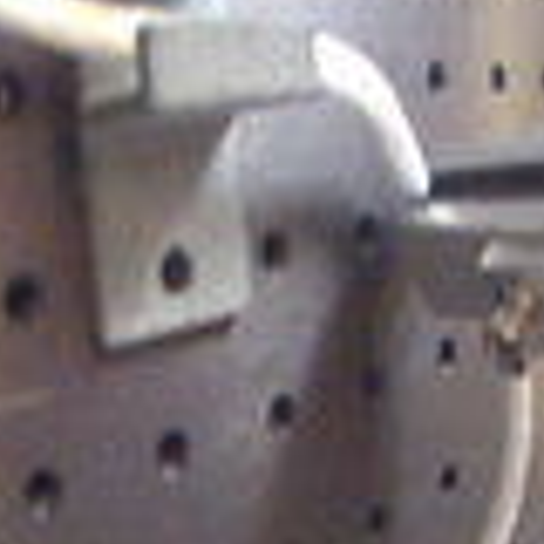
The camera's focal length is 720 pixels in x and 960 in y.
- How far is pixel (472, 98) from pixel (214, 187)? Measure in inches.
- 3.1 in
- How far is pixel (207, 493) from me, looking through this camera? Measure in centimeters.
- 13.2 cm
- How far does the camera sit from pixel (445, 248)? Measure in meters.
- 0.125 m
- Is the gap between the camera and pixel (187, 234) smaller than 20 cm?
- Yes
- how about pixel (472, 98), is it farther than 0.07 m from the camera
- Yes
